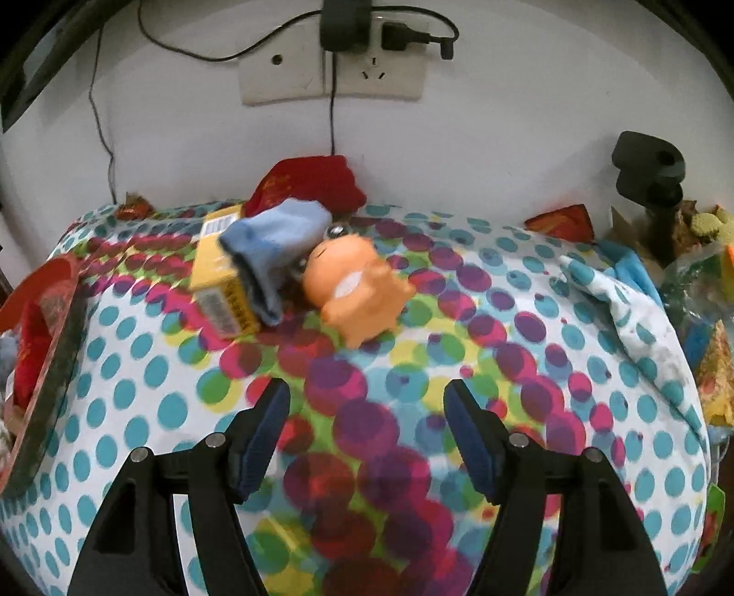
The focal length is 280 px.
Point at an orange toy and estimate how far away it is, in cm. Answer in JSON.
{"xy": [358, 292], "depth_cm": 14.0}
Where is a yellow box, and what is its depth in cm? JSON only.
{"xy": [215, 284], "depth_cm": 13.7}
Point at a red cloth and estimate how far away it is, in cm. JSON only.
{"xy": [325, 179], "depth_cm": 22.3}
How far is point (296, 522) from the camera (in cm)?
10.3
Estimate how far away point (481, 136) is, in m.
0.21
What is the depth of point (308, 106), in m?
0.21
